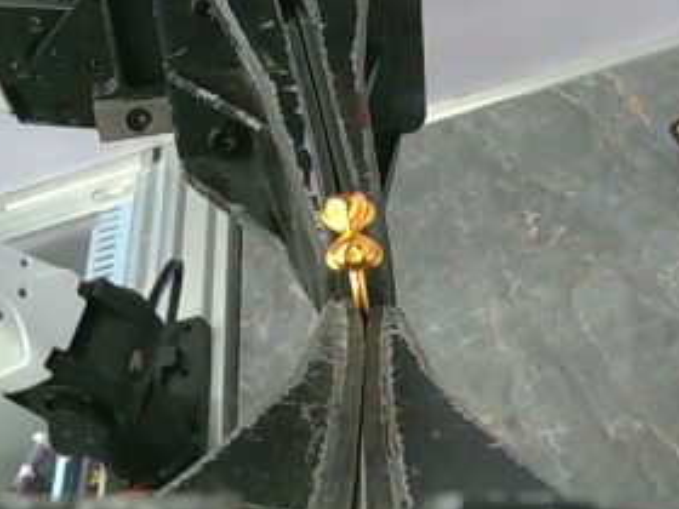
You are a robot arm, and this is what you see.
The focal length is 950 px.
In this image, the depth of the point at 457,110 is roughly 30 inches.
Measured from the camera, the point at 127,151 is 35 inches away.
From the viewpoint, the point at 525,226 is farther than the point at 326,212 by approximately 20 inches.
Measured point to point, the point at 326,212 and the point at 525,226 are 21 inches apart.
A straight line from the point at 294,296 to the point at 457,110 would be 8 inches long.
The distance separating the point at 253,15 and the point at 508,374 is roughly 18 inches.
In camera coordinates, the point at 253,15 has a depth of 7 inches.
